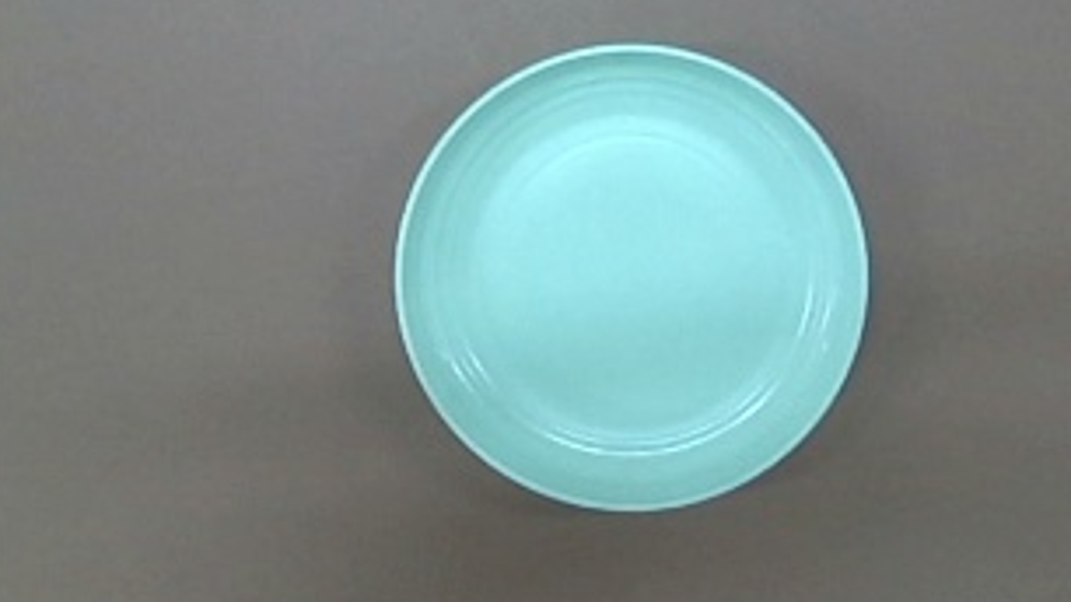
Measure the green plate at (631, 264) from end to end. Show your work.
True size ≈ 19.6 cm
Edges: (467, 442), (796, 113)
Size in pixels = √((796 - 467)² + (442 - 113)²) = 465 px
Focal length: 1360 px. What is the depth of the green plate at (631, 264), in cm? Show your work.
Distance = focal length · true size / size in pixels = 1360 · 19.6 / 465 = 57.3 cm
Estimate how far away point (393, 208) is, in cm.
59.4
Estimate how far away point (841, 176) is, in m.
0.56
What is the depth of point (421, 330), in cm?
57.3
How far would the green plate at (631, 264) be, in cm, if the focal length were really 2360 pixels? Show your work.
Distance = focal length · true size / size in pixels = 2360 · 19.6 / 465 = 99.5 cm
